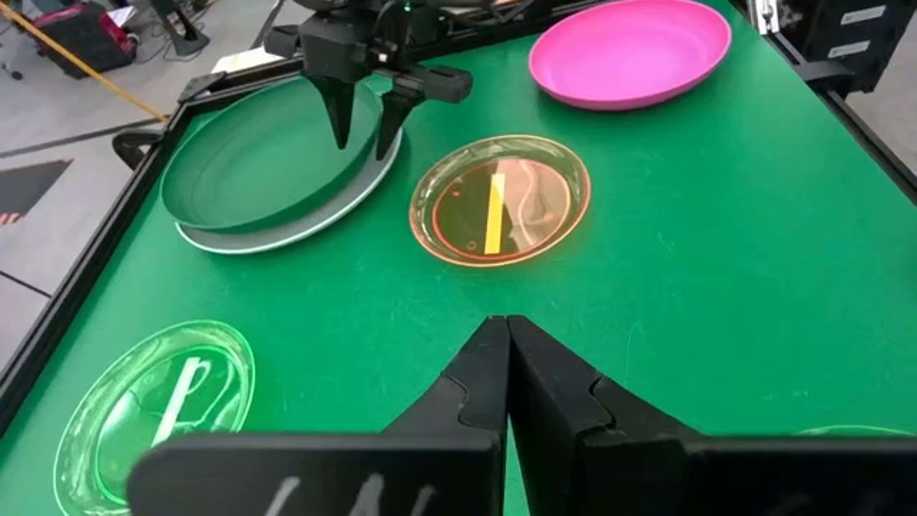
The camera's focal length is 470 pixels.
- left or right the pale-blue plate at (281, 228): left
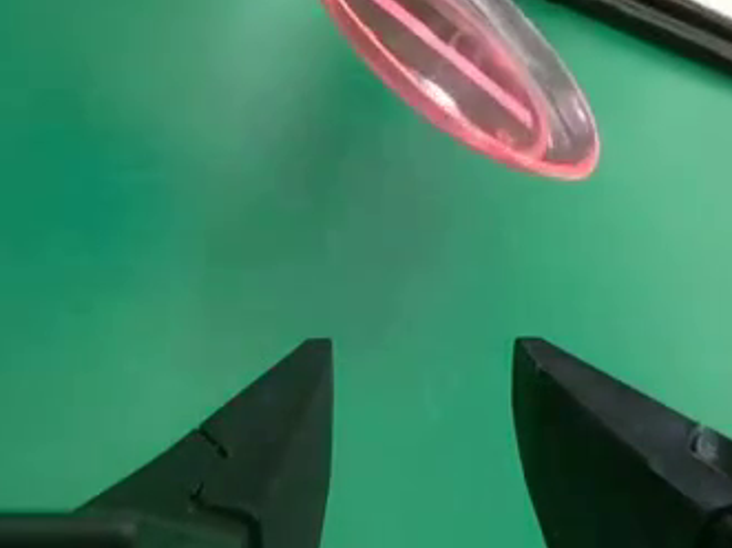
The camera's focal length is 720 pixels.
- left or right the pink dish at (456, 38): right
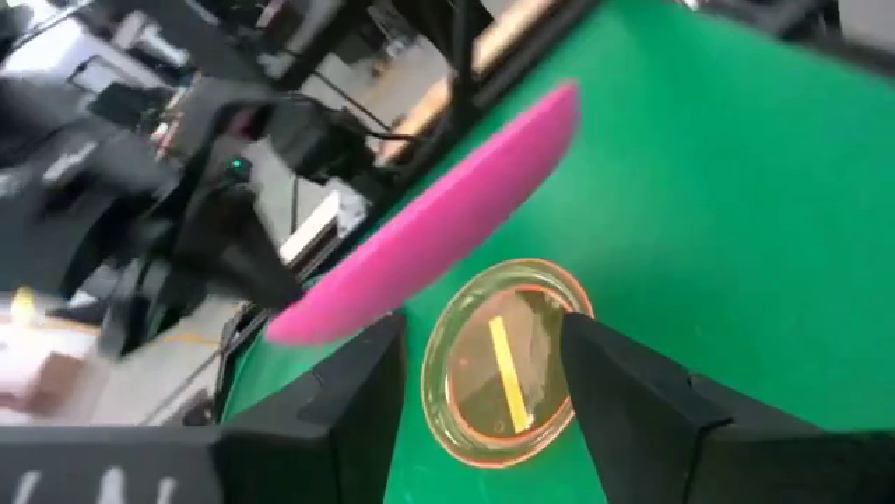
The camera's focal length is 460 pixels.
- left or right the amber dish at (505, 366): right
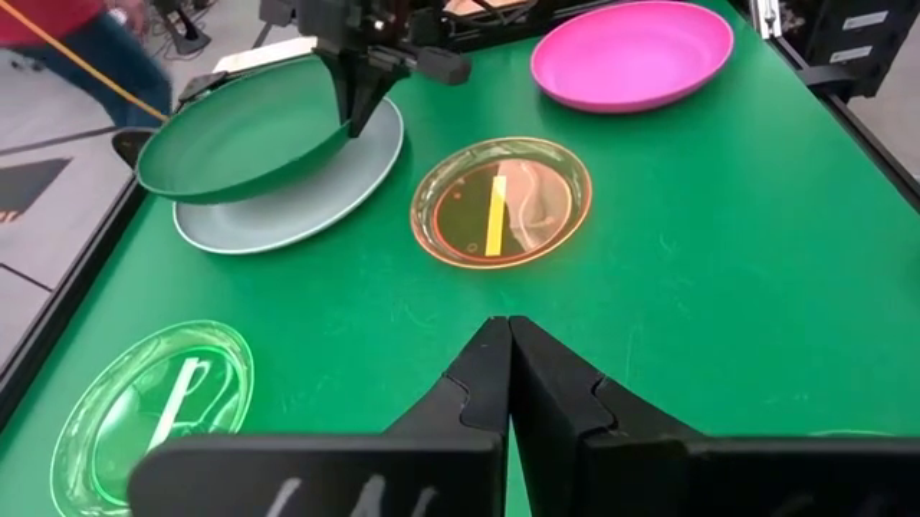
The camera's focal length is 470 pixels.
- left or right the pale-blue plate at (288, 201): left
